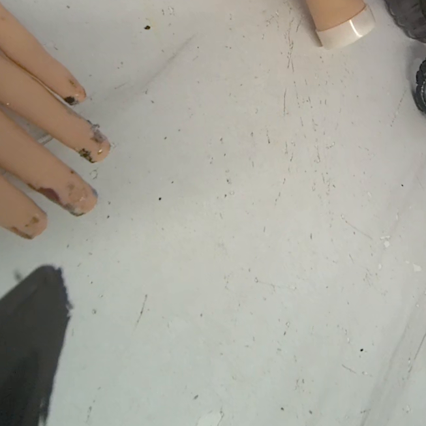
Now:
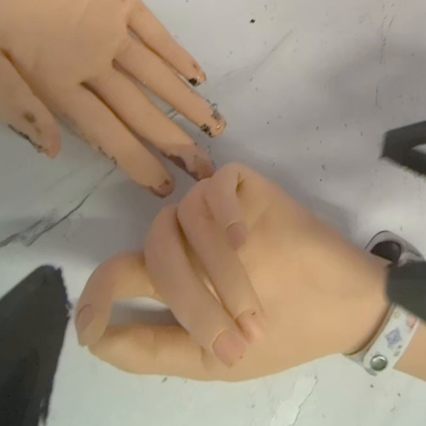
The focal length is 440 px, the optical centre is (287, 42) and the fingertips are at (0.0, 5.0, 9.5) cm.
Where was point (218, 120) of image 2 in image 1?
[101, 142]
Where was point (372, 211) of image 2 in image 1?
[282, 223]
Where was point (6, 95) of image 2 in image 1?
out of view
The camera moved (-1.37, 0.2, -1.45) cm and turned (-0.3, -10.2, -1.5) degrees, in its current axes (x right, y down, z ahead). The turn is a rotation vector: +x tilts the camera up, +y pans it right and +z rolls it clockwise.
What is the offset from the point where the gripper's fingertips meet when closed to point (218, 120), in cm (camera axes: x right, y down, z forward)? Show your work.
Same point in image 1: (101, 142)
Lens distortion: small
With the camera's turn undone = (101, 142) rotated by (0.3, 10.2, 1.5) degrees = (186, 130)
Shift in x = 186 - 218 = -32 px
Pixels from centre = 186 - 287 = -101 px
Depth = (focal length × move right - pixels from centre × move ahead) / shift = (440 × (-1.37) - (-101) × (-1.45)) / (-32) = (-602.8 - 146.45) / (-32) = -749.25 / (-32) = 23.4 cm
Right of the camera ≈ -3.7 cm
Down from the camera ≈ 3.9 cm
Offset = (right, down, depth) - fingertips = (-3.7, 3.9, 23.4) - (0.0, 5.0, 9.5) = (-3.7, -1.1, 13.9) cm
Is that point where the fingertips would close? no
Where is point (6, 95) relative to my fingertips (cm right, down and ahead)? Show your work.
Same point in image 1: out of view, so can't triangulate
Depth ≈ 19.0 cm
Right of the camera ≈ -12.1 cm
Down from the camera ≈ 2.1 cm
Offset = (right, down, depth) - fingertips = (-12.1, 2.1, 19.0) - (0.0, 5.0, 9.5) = (-12.1, -2.9, 9.5) cm
Is that point where the fingertips would close? no
